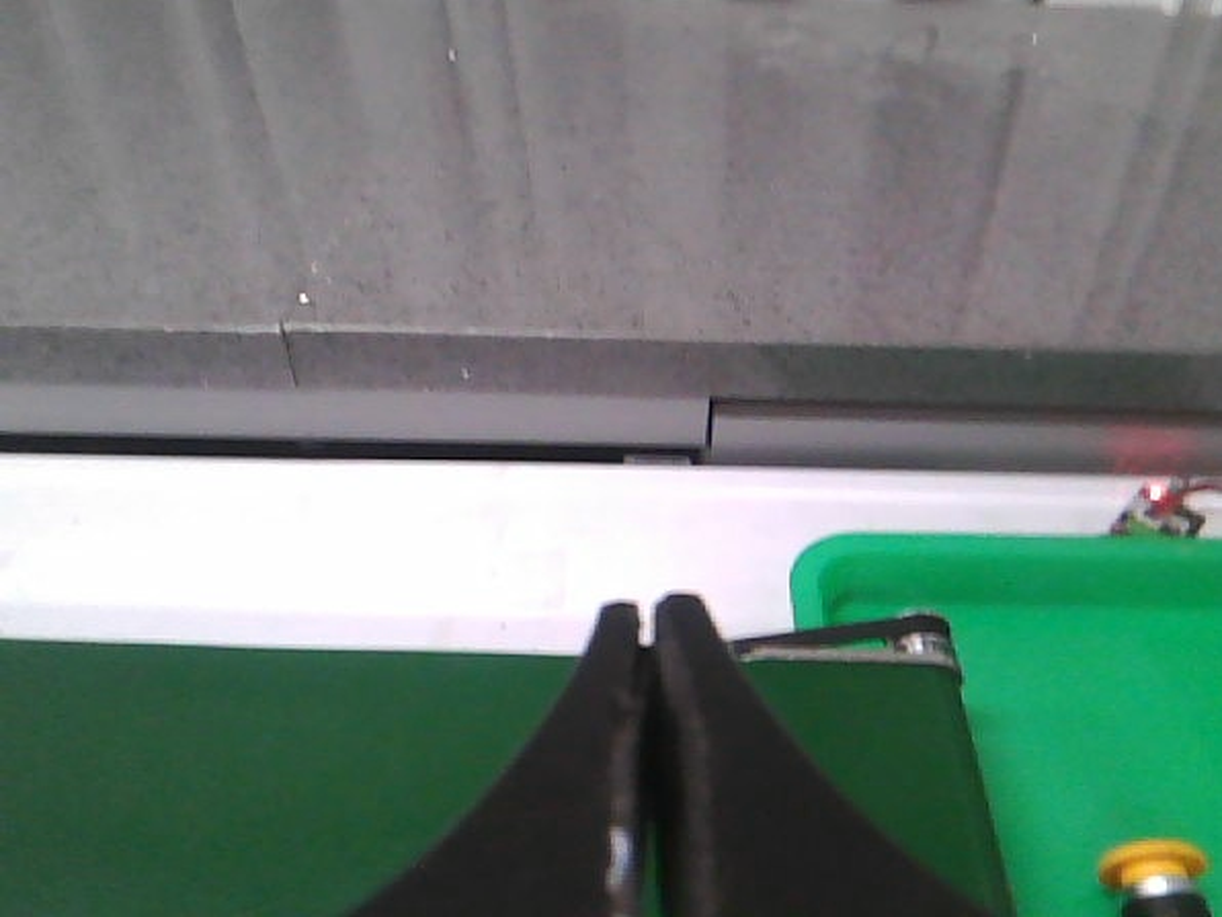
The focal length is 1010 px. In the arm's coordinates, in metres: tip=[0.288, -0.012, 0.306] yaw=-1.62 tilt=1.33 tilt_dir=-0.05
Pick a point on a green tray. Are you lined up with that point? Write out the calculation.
Green tray: at (1087, 694)
Where the gripper would land, going straight down: below the picture
Error right in the picture ≈ 0.188 m
Error up in the picture ≈ 0.226 m
Picture right, in the arm's axes = (cos(yaw), sin(yaw)) = (cos(-1.62), sin(-1.62)) = (-0.049, -0.999)
Picture up, in the arm's axes = (-sin(yaw), cos(yaw)) = (0.999, -0.049)
Move = error right × picture right + error up × picture up = 0.188 × (-0.049, -0.999) + 0.226 × (0.999, -0.049) = (0.217, -0.199) m
Target = tip + move = (0.288, -0.012) + (0.217, -0.199) = (0.505, -0.211) m
Distance to move = √(0.217² + (-0.199)²) = 0.294 m
Lined up (within 0.02 m)? 0.294 ≥ 0.02, so no
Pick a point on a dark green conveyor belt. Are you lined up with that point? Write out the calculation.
Dark green conveyor belt: at (269, 774)
Where the gripper would land, going straight down: below the picture
Error right in the picture ≈ -0.137 m
Error up in the picture ≈ 0.135 m
Picture right, in the arm's axes = (cos(yaw), sin(yaw)) = (cos(-1.62), sin(-1.62)) = (-0.049, -0.999)
Picture up, in the arm's axes = (-sin(yaw), cos(yaw)) = (0.999, -0.049)
Move = error right × picture right + error up × picture up = -0.137 × (-0.049, -0.999) + 0.135 × (0.999, -0.049) = (0.142, 0.130) m
Target = tip + move = (0.288, -0.012) + (0.142, 0.130) = (0.430, 0.118) m
Distance to move = √(0.142² + 0.130²) = 0.193 m
Lined up (within 0.02 m)? 0.193 ≥ 0.02, so no
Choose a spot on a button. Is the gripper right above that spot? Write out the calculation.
Button: at (1149, 870)
Where the gripper would land, going straight down: below the picture
Error right in the picture ≈ 0.170 m
Error up in the picture ≈ 0.128 m
Picture right, in the arm's axes = (cos(yaw), sin(yaw)) = (cos(-1.62), sin(-1.62)) = (-0.049, -0.999)
Picture up, in the arm's axes = (-sin(yaw), cos(yaw)) = (0.999, -0.049)
Move = error right × picture right + error up × picture up = 0.170 × (-0.049, -0.999) + 0.128 × (0.999, -0.049) = (0.120, -0.176) m
Target = tip + move = (0.288, -0.012) + (0.120, -0.176) = (0.408, -0.188) m
Distance to move = √(0.120² + (-0.176)²) = 0.213 m
Lined up (within 0.02 m)? 0.213 ≥ 0.02, so no
